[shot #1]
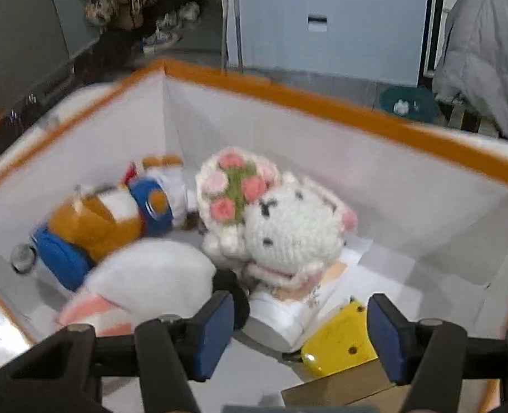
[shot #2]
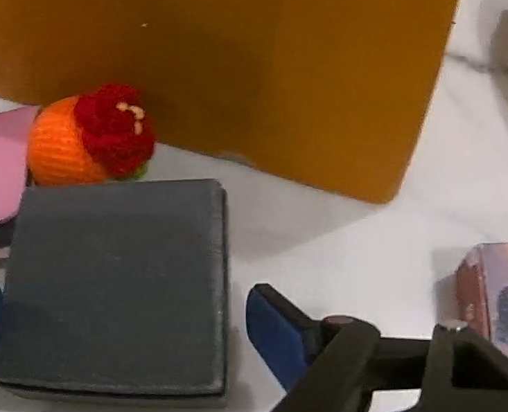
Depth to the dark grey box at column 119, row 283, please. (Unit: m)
0.133 m
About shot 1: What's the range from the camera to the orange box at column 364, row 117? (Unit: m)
0.242 m
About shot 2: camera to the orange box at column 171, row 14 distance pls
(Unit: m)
0.154 m
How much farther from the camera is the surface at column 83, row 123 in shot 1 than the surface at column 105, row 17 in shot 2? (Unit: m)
0.122 m
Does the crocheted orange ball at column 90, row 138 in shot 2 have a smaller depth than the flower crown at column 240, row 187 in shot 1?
yep
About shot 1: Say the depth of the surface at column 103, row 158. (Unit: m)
0.310 m
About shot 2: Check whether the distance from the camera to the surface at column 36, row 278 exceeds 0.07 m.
yep
